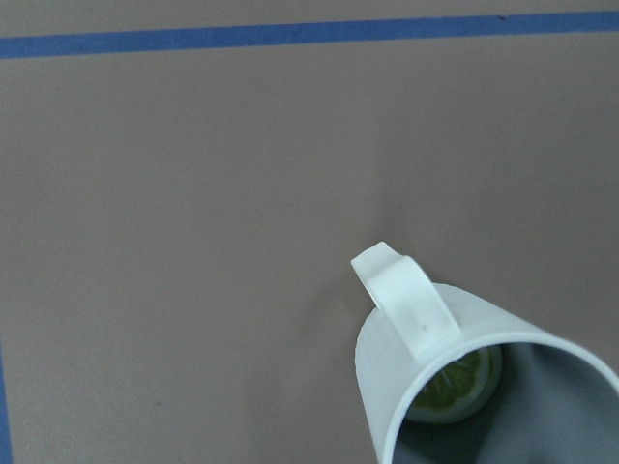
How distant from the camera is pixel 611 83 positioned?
0.23m

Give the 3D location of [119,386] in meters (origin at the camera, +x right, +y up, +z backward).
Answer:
(-0.098, -0.078, -0.232)

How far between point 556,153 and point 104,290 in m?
0.24

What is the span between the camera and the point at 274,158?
0.739 ft

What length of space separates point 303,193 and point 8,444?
7.97 inches

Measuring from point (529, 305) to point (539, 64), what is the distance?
0.400 ft

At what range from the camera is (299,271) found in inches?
9.02

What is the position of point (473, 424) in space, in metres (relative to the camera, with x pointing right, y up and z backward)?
(0.079, -0.092, -0.218)

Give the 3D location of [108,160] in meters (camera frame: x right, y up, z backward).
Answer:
(-0.100, 0.037, -0.224)

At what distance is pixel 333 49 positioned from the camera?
222 mm

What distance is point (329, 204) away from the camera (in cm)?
22.7

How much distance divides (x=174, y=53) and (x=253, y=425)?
193 mm

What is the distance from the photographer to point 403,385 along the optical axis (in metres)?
0.15

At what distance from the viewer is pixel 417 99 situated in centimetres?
22.4

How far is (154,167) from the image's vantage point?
0.23 m

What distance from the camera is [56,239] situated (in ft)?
0.74

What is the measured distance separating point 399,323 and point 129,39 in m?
0.19

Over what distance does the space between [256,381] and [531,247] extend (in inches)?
6.17
